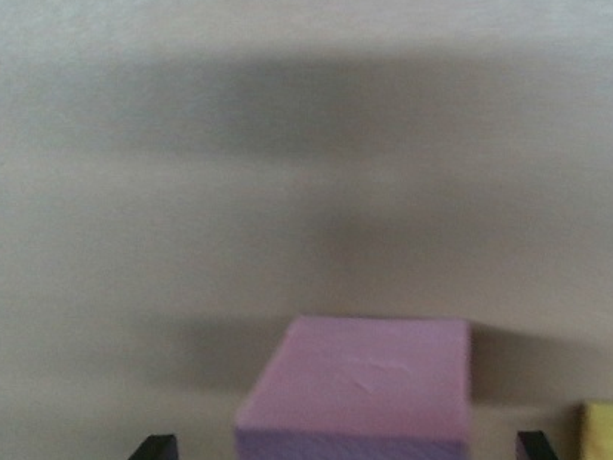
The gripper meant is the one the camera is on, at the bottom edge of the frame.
<question>Before approaching the pink block at (351, 425), how far must I move horizontally and vertically to be lined up (m)?</question>
<answer>0.002 right / 0.018 up</answer>
<question>Camera-to-pink block at (351, 425) range (m)? Just the number.</question>
<answer>0.134</answer>
